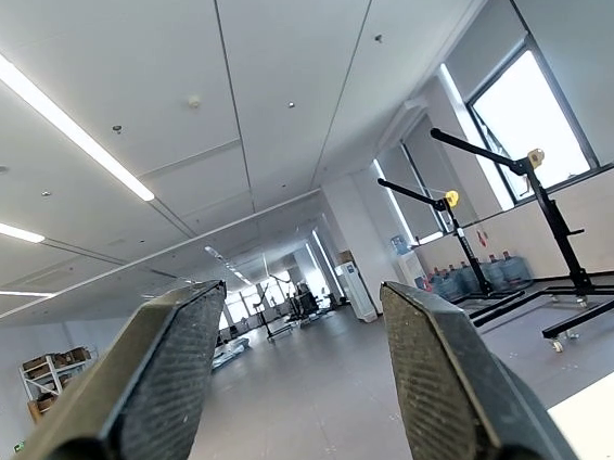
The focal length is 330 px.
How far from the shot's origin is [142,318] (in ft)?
0.210

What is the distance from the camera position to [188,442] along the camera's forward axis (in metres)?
0.071

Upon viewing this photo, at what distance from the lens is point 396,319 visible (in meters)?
0.086

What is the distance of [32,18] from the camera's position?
5.525ft

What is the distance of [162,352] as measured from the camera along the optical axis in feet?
0.198

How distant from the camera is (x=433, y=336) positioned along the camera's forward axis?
0.064 meters

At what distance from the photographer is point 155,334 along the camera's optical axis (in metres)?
0.061

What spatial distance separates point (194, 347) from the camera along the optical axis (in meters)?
0.073

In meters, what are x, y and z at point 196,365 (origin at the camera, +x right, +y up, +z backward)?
(-0.025, -0.031, -0.073)

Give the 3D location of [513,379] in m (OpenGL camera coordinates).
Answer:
(0.037, -0.027, -0.057)

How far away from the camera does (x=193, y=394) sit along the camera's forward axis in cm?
7.1
